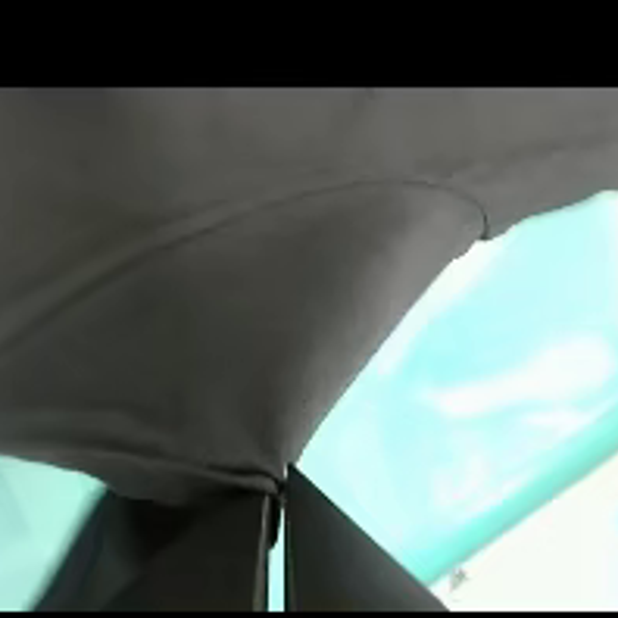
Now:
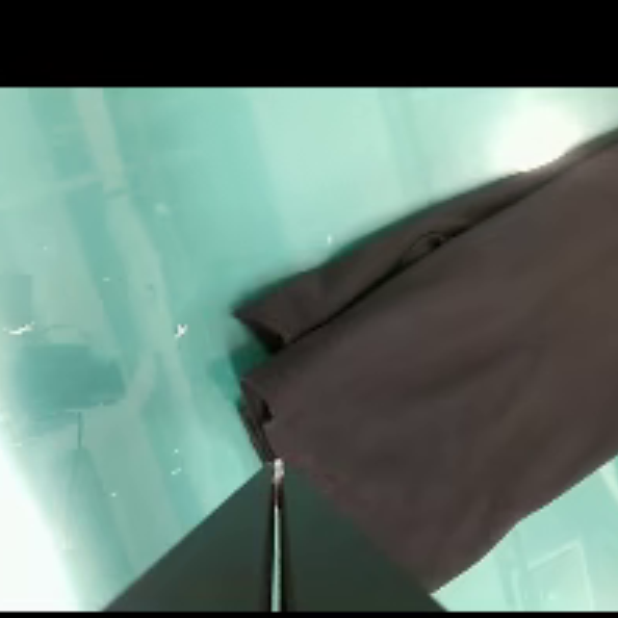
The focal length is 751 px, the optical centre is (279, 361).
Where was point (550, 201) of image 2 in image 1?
out of view
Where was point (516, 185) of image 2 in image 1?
out of view
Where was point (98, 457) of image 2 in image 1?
out of view
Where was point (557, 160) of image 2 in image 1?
out of view
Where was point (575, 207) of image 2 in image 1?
out of view
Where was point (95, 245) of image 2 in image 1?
out of view
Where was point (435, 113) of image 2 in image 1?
out of view
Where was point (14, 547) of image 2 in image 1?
out of view
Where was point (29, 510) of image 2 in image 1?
out of view
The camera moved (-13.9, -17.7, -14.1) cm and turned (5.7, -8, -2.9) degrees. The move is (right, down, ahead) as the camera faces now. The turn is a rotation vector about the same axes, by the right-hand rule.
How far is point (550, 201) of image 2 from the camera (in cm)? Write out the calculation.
Match in image 1: out of view, so can't triangulate
Depth by eye ~ 42.9 cm
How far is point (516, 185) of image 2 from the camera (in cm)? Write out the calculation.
Match in image 1: out of view, so can't triangulate
Depth by eye ~ 43.3 cm
